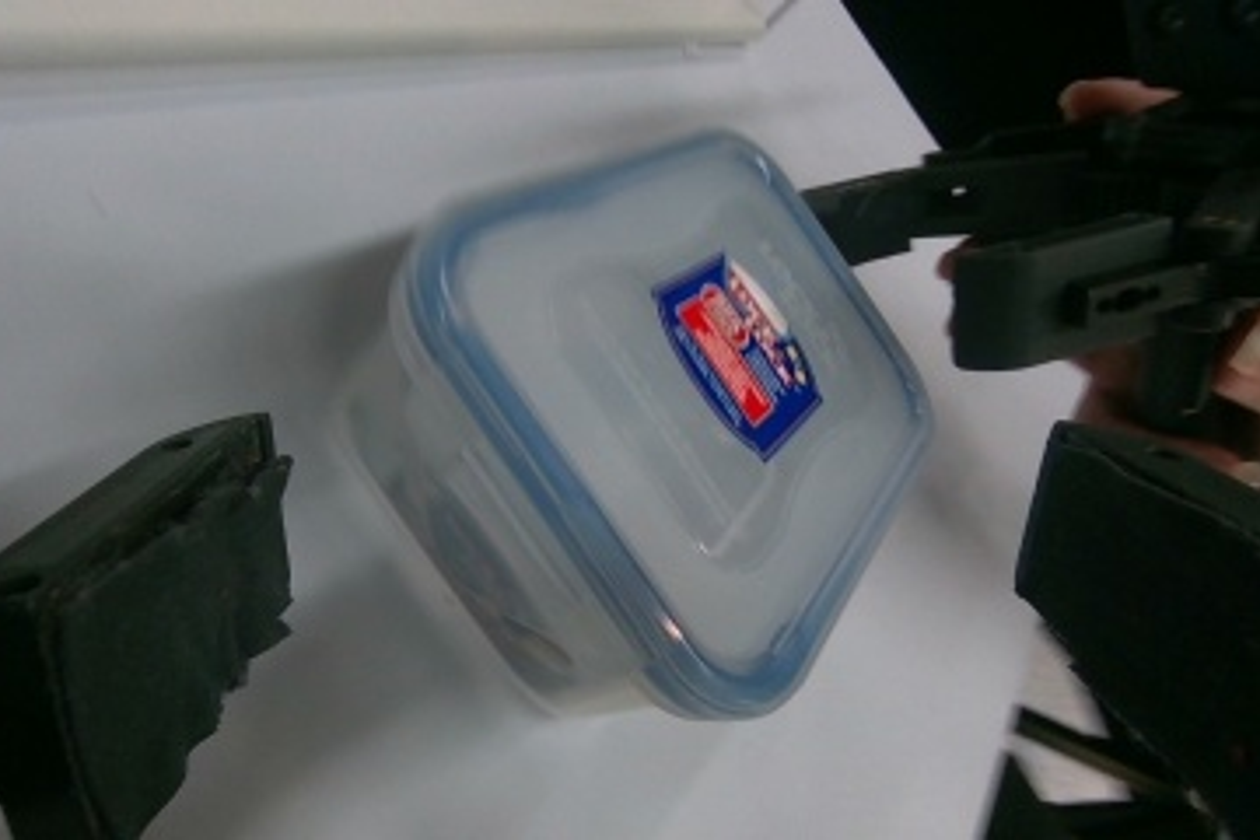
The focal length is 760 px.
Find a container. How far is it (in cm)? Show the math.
Location: (638, 418)
Edges: (491, 197), (806, 669)
Size in pixels = sqrt((806 - 491)^2 + (669 - 197)^2) = 567 px
Physical size: about 9.1 cm
Distance from the camera = focal length * physical size / size in pixels = 760 * 9.1 / 567 = 12.2 cm
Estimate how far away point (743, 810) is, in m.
0.16
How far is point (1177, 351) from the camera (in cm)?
18.9
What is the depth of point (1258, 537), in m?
0.06
